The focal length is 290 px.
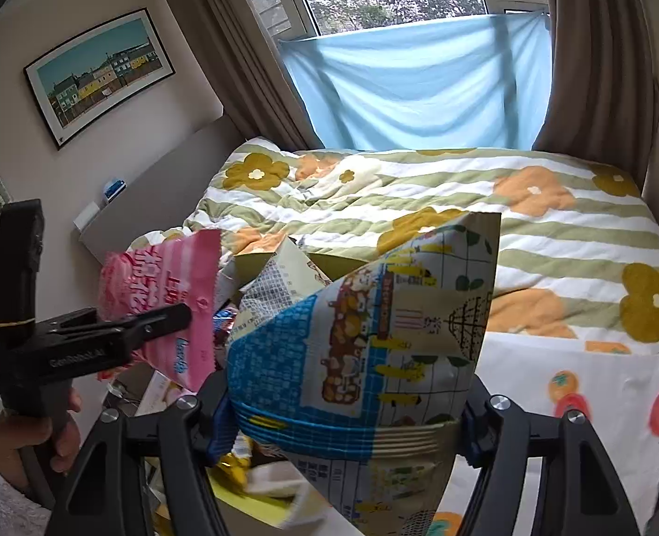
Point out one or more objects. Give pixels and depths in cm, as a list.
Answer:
- blue sheet (415, 84): 111.8 cm

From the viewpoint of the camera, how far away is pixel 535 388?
10.25 inches

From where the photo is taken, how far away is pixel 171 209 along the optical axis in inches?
45.72

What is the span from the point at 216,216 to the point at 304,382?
1.149m

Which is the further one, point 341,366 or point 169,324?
point 169,324

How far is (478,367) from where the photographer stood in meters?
0.314

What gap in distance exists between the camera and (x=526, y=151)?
83.9 cm

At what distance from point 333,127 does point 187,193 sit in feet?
2.847

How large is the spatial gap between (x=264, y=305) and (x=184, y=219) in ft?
4.286

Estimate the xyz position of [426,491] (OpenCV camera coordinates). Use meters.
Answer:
(0.035, 0.082, 0.077)

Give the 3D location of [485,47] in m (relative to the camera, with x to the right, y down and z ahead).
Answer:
(0.666, -0.969, 0.825)

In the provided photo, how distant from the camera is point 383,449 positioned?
7.6cm

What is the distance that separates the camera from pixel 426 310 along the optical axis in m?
0.076

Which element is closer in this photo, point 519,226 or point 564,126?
point 519,226

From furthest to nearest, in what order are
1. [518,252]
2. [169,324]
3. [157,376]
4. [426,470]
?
[518,252] → [157,376] → [169,324] → [426,470]

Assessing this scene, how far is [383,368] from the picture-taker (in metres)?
0.077

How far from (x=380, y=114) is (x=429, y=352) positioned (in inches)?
59.34

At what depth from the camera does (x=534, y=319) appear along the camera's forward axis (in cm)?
48.8
